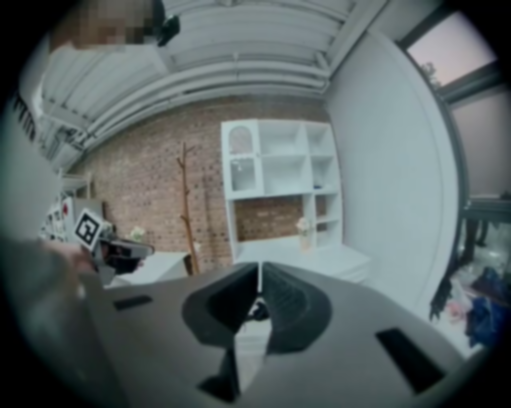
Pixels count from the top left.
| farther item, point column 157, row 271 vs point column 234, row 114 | point column 234, row 114 |
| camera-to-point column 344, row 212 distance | 1.333 meters |
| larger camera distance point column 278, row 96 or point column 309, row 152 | point column 278, row 96 |
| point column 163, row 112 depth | 1.097 meters |
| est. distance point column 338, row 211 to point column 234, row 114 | 1.480 meters |
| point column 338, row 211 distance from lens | 1.007 meters |
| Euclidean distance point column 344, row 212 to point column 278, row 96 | 1.663 meters |
